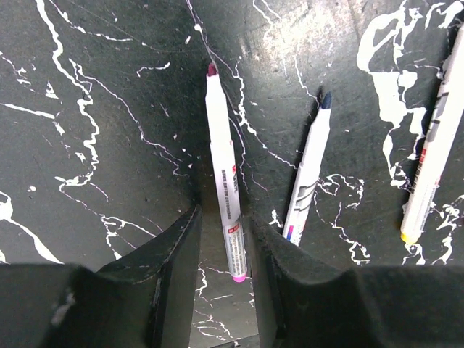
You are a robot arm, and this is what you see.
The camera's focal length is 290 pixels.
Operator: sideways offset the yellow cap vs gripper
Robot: right: 110 mm
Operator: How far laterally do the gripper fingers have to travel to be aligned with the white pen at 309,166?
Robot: right: 40 mm
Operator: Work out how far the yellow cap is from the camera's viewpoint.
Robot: 169 mm
